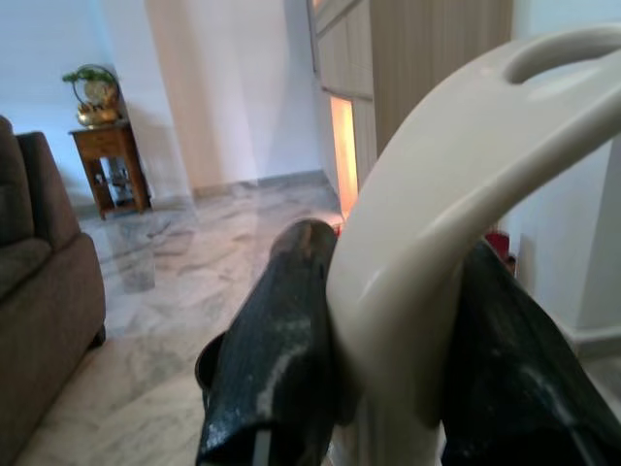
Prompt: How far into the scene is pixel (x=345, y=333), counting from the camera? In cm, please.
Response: 6.2

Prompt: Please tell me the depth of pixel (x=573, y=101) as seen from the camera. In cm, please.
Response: 6.7

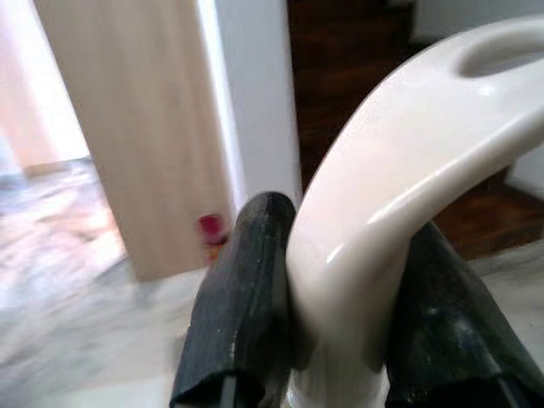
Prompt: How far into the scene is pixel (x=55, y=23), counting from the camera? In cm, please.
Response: 90.9

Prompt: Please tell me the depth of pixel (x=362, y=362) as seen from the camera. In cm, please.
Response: 6.6

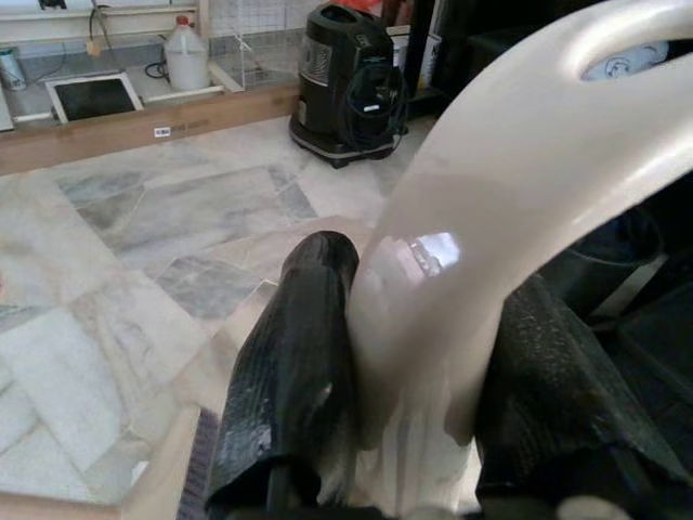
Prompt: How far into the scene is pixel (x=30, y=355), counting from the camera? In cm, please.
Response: 82.7

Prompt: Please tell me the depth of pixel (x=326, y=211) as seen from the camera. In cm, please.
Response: 122.2

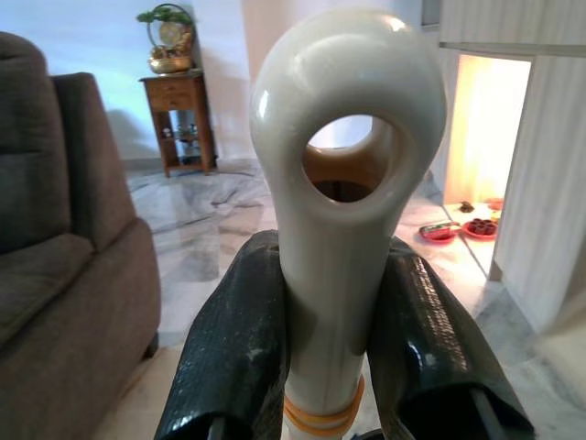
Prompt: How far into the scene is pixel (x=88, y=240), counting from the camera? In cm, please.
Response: 82.9

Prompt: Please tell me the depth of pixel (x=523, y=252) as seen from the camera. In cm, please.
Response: 115.0

